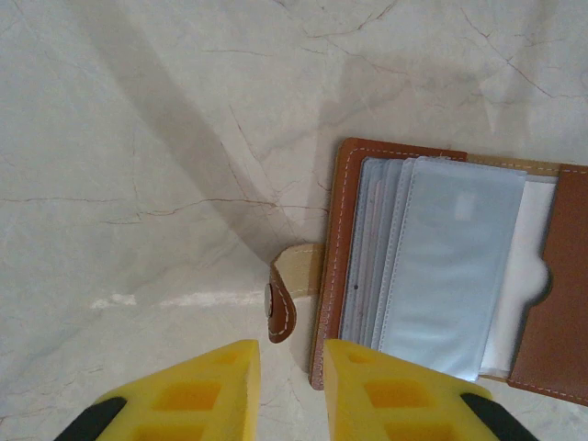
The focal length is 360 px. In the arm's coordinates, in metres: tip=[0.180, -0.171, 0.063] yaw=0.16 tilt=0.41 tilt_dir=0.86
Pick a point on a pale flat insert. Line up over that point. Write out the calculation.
Pale flat insert: at (524, 276)
Where the gripper would land: (250, 290)
Gap right in the picture: about 0.120 m
Gap up in the picture: about -0.002 m
Picture right, in the arm's axes = (cos(yaw), sin(yaw)) = (cos(0.16), sin(0.16)) = (0.987, 0.159)
Picture up, in the arm's axes = (-sin(yaw), cos(yaw)) = (-0.159, 0.987)
Move = gap right * picture right + gap up * picture up = 0.120 * (0.987, 0.159) + (-0.002) * (-0.159, 0.987) = (0.119, 0.017) m
New position = tip + move = (0.180, -0.171) + (0.119, 0.017) = (0.299, -0.154) m
Distance to move = sqrt(0.119^2 + 0.017^2) = 0.120 m
Already lined up (within 0.02 m)? 0.120 >= 0.02, so no
